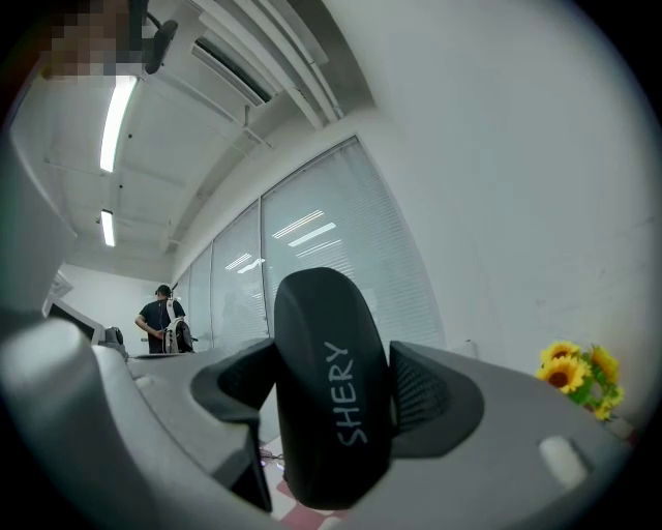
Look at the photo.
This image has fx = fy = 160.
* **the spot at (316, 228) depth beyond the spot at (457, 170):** 41.2 centimeters.
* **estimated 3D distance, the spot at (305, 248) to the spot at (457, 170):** 104.9 centimeters.
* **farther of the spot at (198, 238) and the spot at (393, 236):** The spot at (198, 238).
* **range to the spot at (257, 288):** 122.1 centimeters.
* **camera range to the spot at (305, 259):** 104.1 centimeters.
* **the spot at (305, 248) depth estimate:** 105.8 centimeters.
